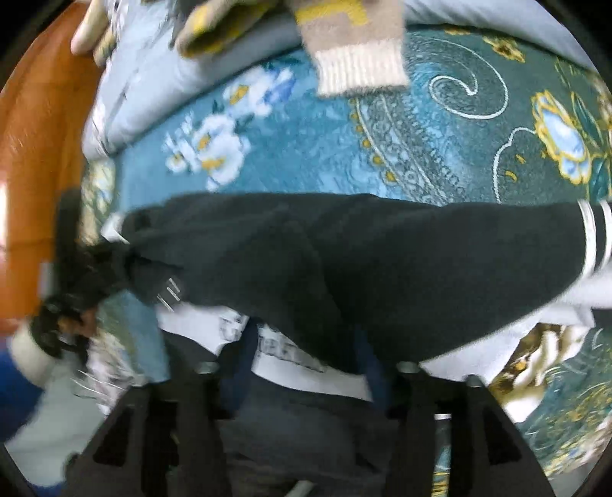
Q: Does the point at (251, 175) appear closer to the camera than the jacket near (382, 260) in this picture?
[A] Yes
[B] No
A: [B]
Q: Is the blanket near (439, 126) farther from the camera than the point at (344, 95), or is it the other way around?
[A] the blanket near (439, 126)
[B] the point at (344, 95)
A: [B]
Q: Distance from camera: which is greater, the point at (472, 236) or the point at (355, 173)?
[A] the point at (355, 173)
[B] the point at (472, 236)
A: [A]
